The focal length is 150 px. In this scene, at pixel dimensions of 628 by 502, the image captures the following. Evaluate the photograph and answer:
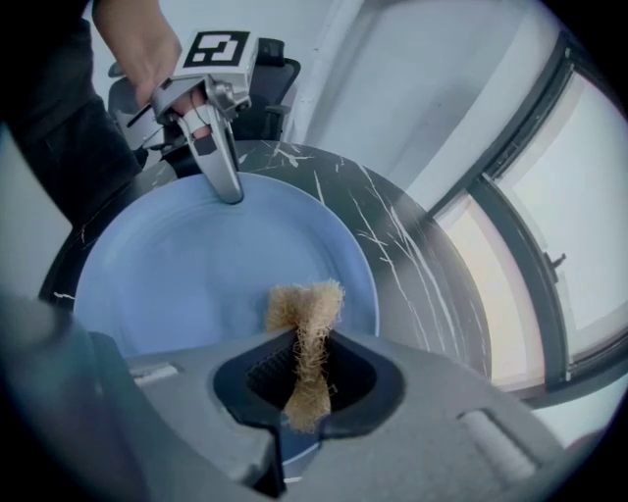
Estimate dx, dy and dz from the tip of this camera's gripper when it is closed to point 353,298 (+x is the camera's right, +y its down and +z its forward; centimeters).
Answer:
(4.4, -0.8, 2.5)

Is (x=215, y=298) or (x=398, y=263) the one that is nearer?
(x=215, y=298)

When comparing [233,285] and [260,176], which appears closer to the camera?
[233,285]

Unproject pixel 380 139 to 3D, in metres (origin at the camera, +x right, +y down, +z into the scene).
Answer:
(0.255, -0.428, 0.465)

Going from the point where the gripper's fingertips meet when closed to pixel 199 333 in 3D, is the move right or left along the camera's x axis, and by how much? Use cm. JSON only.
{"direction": "left", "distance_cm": 7.9}

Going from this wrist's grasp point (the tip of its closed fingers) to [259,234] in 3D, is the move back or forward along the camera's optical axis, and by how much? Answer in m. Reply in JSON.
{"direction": "forward", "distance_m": 0.043}

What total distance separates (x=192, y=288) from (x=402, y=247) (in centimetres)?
28.4

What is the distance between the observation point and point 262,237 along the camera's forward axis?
0.149m

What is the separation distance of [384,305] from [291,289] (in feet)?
0.363

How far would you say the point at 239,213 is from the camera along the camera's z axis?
0.155 m

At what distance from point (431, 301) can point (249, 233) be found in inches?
10.45

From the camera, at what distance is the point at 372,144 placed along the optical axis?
503 mm

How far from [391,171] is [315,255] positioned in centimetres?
48.3

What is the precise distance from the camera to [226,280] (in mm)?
115

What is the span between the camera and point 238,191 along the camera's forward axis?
14.8 centimetres

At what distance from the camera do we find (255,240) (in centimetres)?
14.5

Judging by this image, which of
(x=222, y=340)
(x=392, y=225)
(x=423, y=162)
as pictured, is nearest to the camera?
(x=222, y=340)

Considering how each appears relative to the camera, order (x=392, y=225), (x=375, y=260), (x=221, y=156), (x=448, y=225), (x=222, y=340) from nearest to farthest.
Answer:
1. (x=222, y=340)
2. (x=221, y=156)
3. (x=375, y=260)
4. (x=392, y=225)
5. (x=448, y=225)

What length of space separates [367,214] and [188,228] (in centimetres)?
25.8

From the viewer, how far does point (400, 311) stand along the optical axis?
0.520 feet

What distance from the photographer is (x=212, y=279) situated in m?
0.111

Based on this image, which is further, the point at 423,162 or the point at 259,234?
the point at 423,162

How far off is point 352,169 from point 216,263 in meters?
0.379

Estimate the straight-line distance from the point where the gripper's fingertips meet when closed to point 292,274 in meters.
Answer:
0.045

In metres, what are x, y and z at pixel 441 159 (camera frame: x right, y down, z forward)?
(0.360, -0.259, 0.303)

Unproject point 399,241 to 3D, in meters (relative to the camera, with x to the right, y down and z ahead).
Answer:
(0.149, -0.015, 0.236)

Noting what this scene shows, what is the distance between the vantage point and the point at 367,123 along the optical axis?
50.2cm
